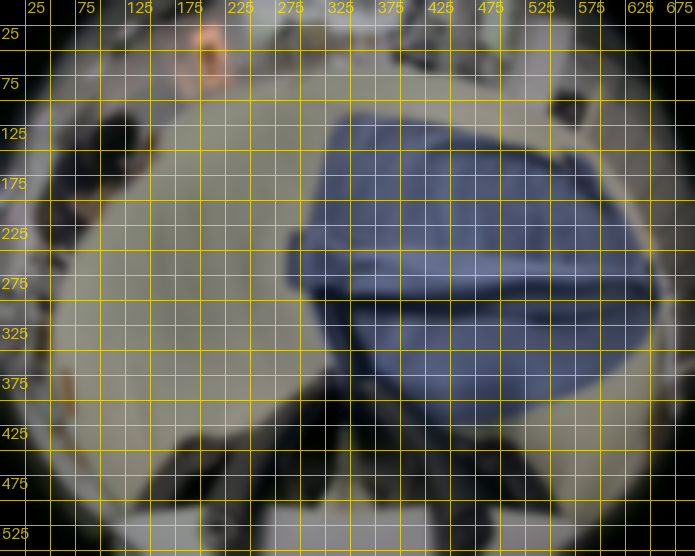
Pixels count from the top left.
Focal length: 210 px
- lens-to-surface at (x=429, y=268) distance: 117 millimeters.
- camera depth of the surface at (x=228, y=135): 249 millimeters.
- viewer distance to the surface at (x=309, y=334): 118 millimeters.
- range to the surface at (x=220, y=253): 147 millimeters.
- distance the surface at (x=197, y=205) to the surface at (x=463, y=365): 280 millimeters.
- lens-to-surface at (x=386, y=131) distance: 204 millimeters.
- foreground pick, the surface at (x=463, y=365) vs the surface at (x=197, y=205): The surface at (x=463, y=365).
